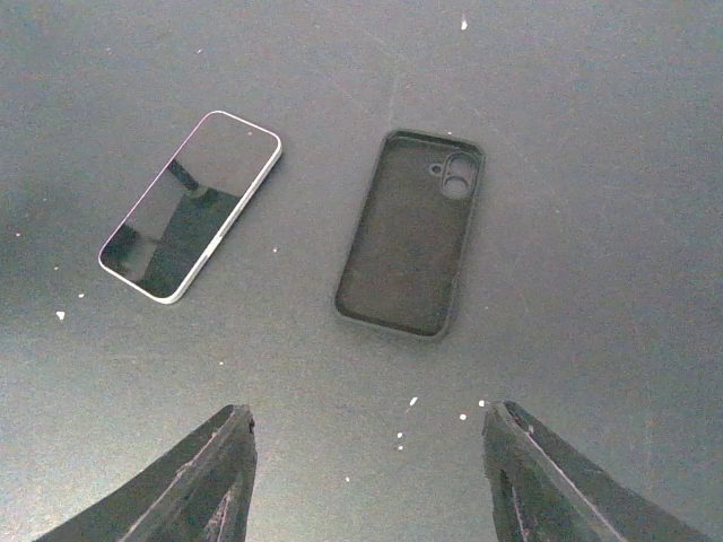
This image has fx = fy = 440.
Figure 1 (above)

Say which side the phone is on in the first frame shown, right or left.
left

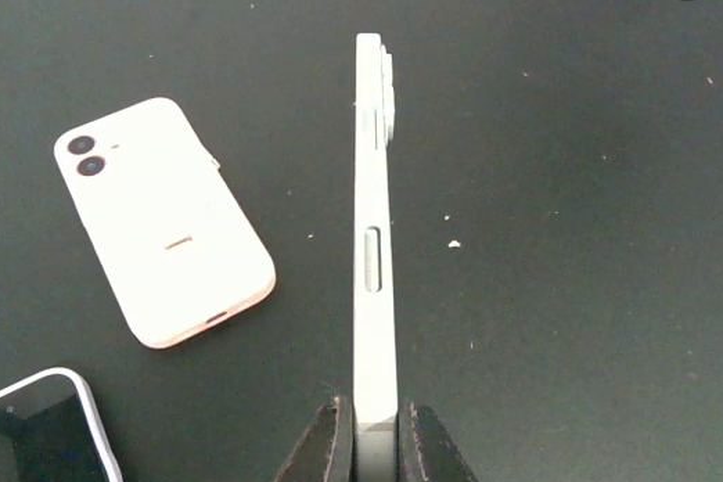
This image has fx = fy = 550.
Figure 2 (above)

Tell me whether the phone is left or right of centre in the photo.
left

